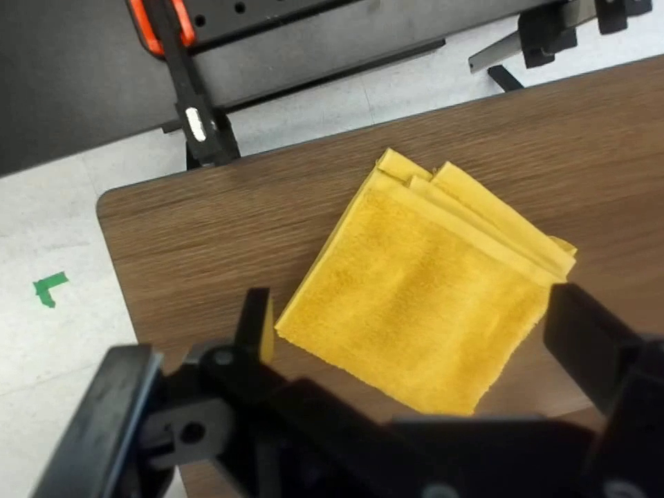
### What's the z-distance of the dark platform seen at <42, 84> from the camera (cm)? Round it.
32

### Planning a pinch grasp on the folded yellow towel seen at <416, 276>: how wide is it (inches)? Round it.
7

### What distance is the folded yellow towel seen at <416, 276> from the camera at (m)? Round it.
0.42

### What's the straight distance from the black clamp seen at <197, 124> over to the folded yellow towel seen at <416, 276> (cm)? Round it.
22

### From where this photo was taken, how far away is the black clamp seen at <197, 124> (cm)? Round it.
29

